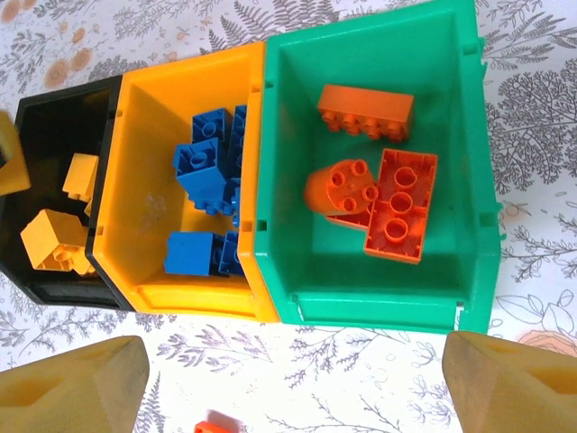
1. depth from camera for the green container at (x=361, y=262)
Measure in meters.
0.248 m
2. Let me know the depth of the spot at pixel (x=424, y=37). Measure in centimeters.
20.3 cm
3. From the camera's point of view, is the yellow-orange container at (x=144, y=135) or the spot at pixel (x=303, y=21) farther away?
The spot at pixel (x=303, y=21)
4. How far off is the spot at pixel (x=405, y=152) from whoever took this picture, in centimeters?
20.8 cm
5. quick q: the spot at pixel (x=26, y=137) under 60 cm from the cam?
Yes
